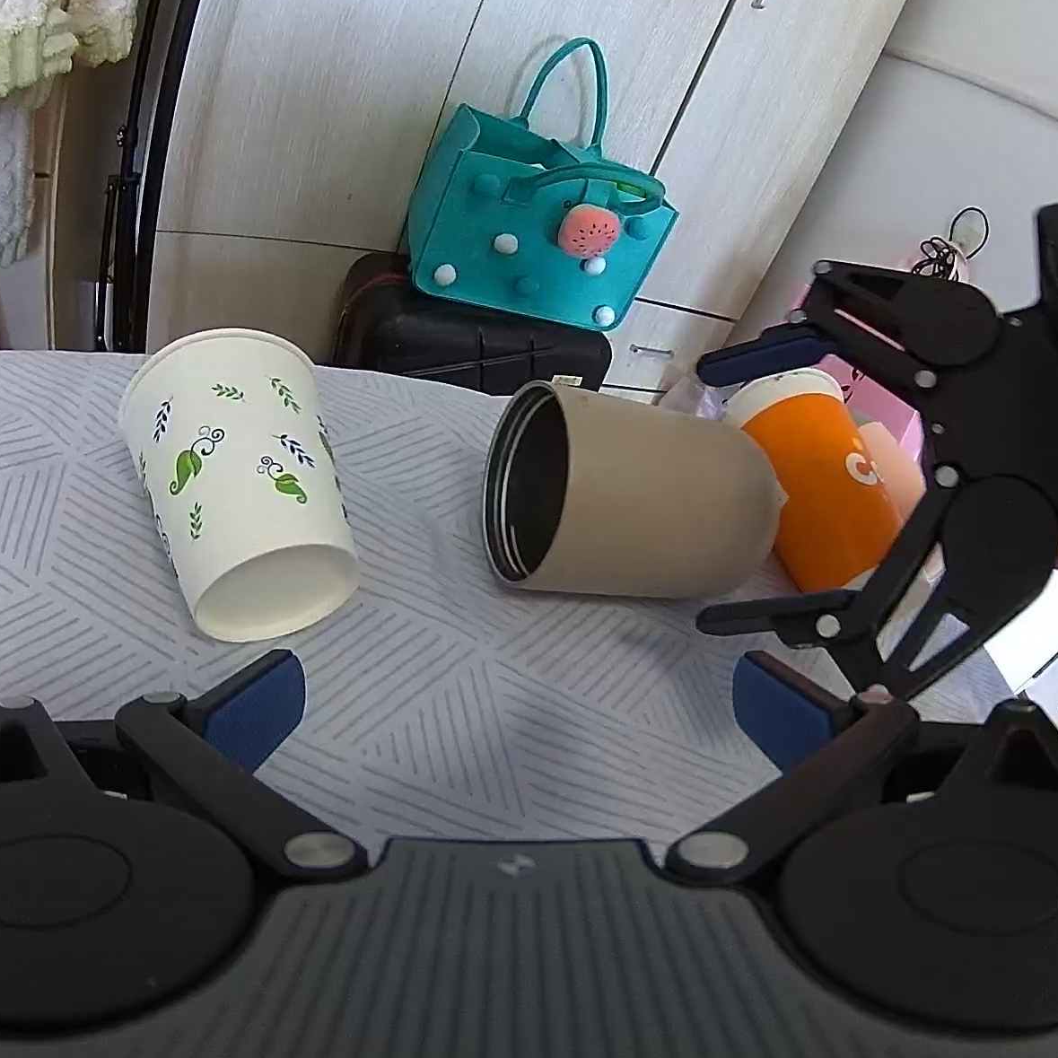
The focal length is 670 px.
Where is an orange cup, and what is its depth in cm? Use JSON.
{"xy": [827, 476], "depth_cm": 30.7}
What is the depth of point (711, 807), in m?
0.209
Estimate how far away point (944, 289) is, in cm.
20.6
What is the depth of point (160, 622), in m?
0.185
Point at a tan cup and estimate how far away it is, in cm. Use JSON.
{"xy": [630, 494], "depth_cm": 22.1}
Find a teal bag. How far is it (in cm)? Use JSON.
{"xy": [540, 216], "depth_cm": 71.4}
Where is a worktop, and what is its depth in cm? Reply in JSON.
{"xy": [11, 521], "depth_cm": 18.2}
